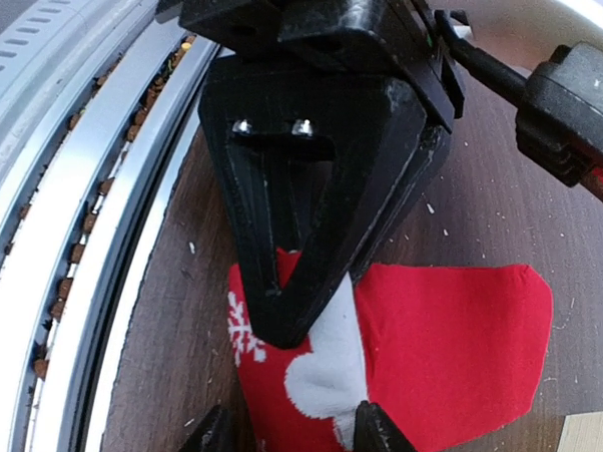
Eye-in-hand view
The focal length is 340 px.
Q1. If the red fabric at (456, 338) were pushed directly away from the centre of the photo, which way would it move in the image, right or left?
[A] right [B] left
A1. [A] right

Q2. Scanning sideways across the image, starting from which edge, left or right, would the red fabric at (456, 338) turn up sooner?
[A] right [B] left
A2. [A] right

Q3. Rotate the picture 90 degrees clockwise: which edge, bottom or top, is the white strip at (63, 179) now closer to?
[A] top [B] bottom
A3. [A] top

